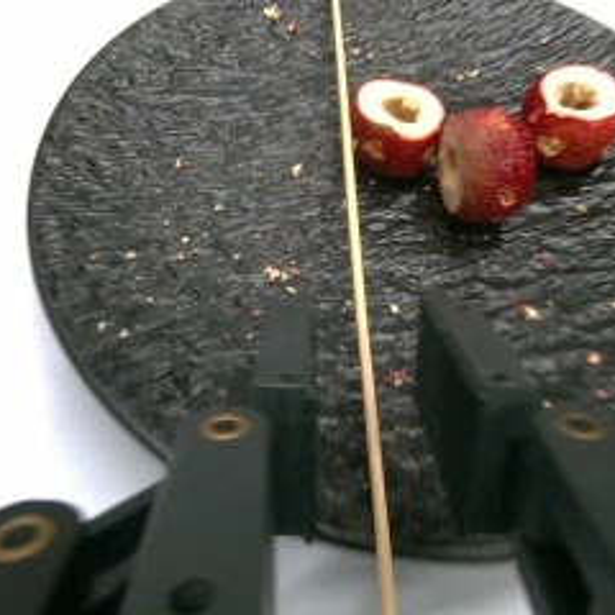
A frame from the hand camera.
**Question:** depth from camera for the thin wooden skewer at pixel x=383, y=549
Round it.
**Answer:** 10 cm

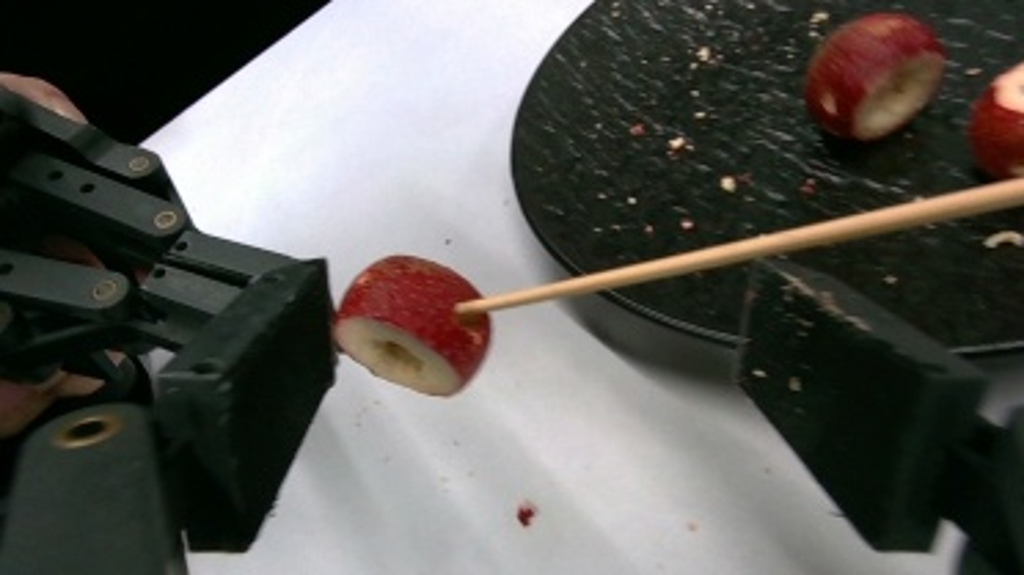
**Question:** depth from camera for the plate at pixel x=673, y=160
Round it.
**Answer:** 19 cm

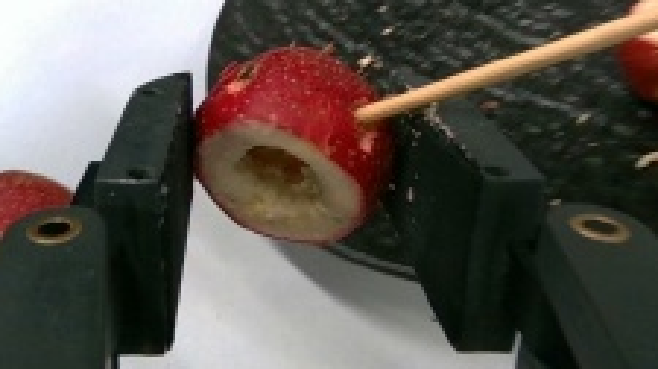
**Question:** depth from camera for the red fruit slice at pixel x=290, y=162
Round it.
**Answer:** 10 cm

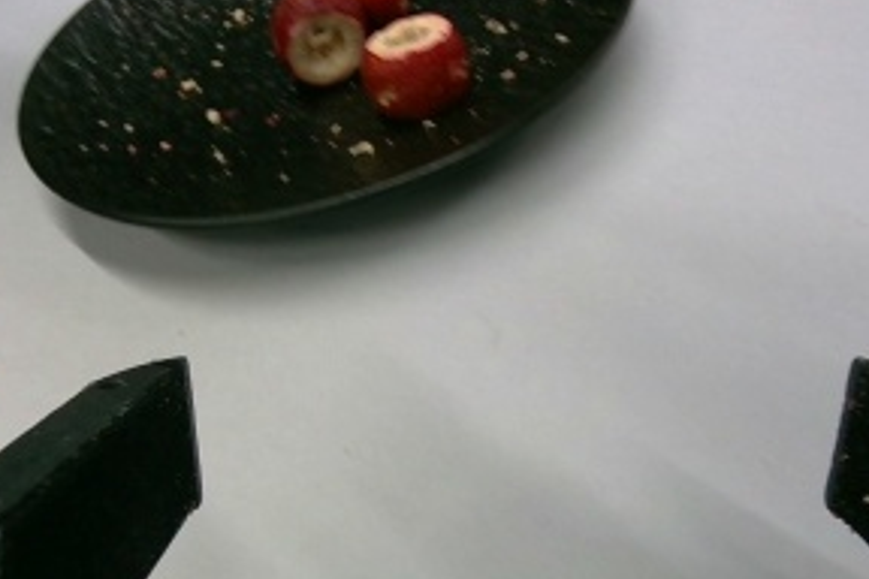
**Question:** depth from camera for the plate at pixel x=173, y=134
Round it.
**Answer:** 21 cm

